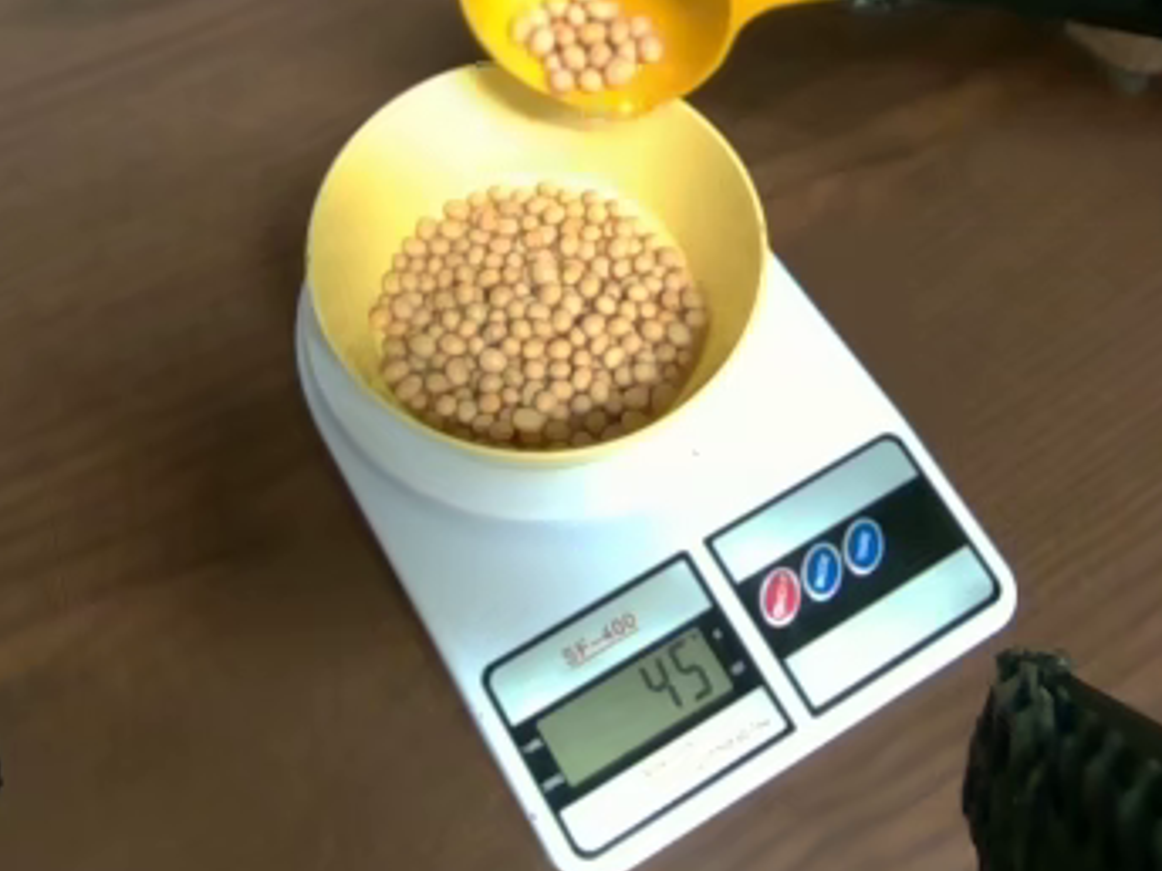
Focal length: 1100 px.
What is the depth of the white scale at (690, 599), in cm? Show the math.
True span ≈ 15.2 cm
Opposite edges: (416, 609), (859, 363)
Apparent span = √((859 − 416)² + (609 − 363)²) = 507 px
Distance = focal length × true span / apparent span = 1100 × 15.2 / 507 = 33.0 cm
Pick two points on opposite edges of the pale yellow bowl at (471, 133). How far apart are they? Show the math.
True span ≈ 11.8 cm
Opposite edges: (313, 228), (754, 313)
Apparent span = √((754 − 313)² + (313 − 228)²) = 449 px
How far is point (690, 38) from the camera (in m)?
0.251
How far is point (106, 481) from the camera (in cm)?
35.0
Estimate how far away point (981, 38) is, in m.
0.419
